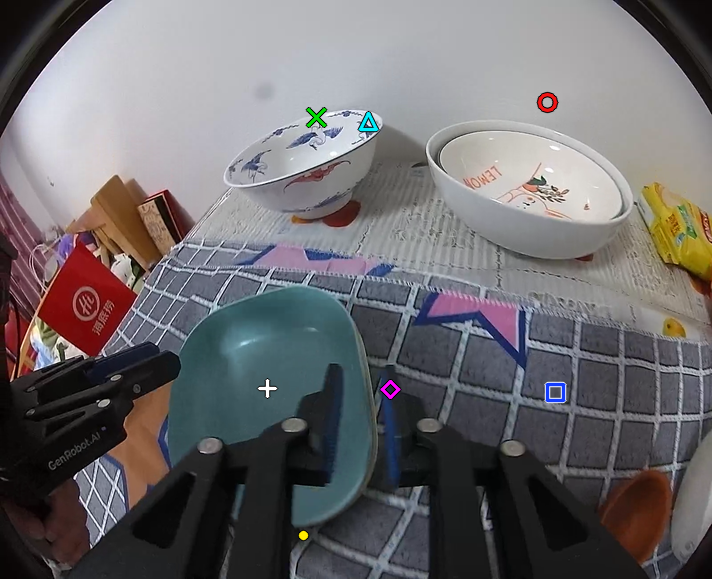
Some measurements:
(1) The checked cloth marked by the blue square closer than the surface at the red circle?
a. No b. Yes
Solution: b.
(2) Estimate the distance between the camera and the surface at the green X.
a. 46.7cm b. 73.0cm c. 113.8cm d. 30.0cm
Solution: d.
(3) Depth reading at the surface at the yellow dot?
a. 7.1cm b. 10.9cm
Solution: b.
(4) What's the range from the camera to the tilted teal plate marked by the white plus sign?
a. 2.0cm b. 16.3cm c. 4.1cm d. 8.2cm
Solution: b.
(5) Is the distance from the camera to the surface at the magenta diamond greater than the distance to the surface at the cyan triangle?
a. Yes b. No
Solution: b.
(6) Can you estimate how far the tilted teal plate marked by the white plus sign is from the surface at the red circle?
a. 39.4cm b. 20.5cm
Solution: a.
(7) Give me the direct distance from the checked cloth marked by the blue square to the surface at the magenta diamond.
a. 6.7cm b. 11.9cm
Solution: b.
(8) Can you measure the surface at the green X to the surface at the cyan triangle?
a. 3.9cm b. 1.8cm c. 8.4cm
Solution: c.
